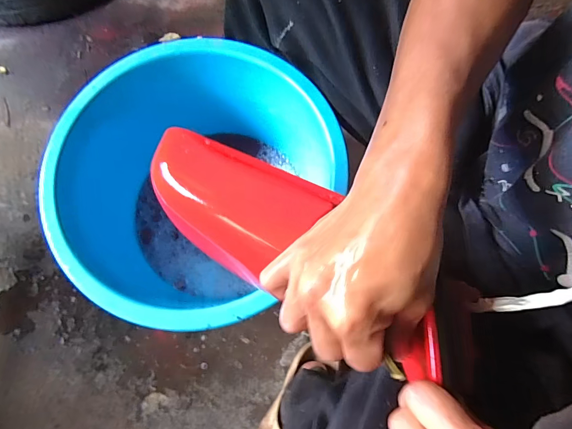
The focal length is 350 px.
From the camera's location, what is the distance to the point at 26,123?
77.5 cm

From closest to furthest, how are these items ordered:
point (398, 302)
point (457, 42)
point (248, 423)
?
point (398, 302) → point (457, 42) → point (248, 423)

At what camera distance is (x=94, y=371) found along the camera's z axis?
2.127 ft

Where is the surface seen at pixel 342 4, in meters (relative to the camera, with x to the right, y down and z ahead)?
(0.050, -0.186, 0.318)

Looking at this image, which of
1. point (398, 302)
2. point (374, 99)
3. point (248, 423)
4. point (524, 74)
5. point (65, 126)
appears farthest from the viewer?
point (248, 423)

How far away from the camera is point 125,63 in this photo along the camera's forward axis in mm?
432

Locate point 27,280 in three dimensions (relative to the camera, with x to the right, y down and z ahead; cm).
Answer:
(-51.3, 13.1, 69.1)

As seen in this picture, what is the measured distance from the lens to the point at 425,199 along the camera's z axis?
17.4 centimetres

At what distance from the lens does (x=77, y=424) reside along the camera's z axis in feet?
2.051

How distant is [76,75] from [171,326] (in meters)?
0.755

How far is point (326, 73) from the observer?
1.223 feet

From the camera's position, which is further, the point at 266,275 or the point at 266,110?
the point at 266,110

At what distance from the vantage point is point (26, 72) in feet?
2.699

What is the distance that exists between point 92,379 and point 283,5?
69.0cm

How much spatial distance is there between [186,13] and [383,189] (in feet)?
2.868

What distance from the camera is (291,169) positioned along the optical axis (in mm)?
588

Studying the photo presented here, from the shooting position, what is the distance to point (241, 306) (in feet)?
1.160

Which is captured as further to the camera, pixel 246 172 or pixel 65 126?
pixel 65 126

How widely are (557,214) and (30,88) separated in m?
1.008

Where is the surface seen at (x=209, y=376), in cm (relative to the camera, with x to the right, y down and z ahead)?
(-14.2, 30.2, 64.5)

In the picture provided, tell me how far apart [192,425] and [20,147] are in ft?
2.228

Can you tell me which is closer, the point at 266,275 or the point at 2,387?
the point at 266,275

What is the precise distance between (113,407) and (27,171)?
52.0 centimetres
